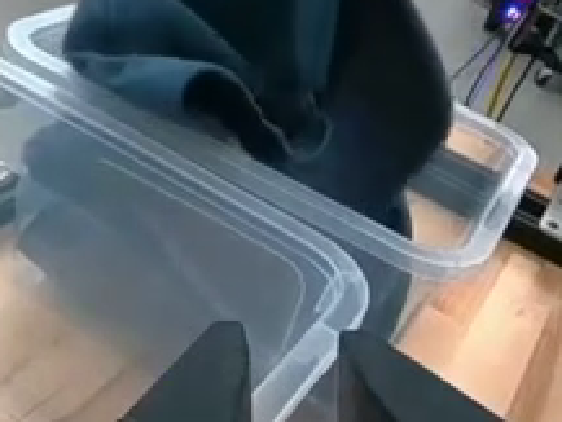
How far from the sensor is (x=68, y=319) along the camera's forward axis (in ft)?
1.577

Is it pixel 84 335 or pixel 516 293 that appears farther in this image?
pixel 516 293

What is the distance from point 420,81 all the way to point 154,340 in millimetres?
196

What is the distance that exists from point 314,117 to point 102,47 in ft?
0.363

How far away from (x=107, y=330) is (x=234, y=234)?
0.424 ft

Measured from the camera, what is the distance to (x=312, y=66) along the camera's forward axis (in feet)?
1.359

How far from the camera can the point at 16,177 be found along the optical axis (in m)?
0.444

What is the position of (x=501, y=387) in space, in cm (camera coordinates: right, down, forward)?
(15.3, 12.4, 59.8)

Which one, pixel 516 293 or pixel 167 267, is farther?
pixel 516 293

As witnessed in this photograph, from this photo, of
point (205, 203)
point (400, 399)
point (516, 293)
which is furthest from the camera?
point (516, 293)

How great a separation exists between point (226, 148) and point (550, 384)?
1.150ft

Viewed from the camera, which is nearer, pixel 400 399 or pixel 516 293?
pixel 400 399

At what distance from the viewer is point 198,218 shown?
39.2 cm

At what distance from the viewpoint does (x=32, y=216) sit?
460mm

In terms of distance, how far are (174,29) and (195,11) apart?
0.067ft

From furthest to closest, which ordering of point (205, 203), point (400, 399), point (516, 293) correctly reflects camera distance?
1. point (516, 293)
2. point (205, 203)
3. point (400, 399)

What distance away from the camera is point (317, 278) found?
13.93 inches

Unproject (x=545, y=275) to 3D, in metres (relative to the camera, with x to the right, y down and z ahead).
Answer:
(0.233, 0.058, 0.760)

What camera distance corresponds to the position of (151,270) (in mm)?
431

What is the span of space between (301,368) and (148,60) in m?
0.174

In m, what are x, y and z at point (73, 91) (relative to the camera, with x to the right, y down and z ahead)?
(-0.100, -0.057, 0.396)

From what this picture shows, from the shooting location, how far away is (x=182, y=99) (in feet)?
1.269

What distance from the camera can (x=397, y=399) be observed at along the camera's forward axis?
84 mm
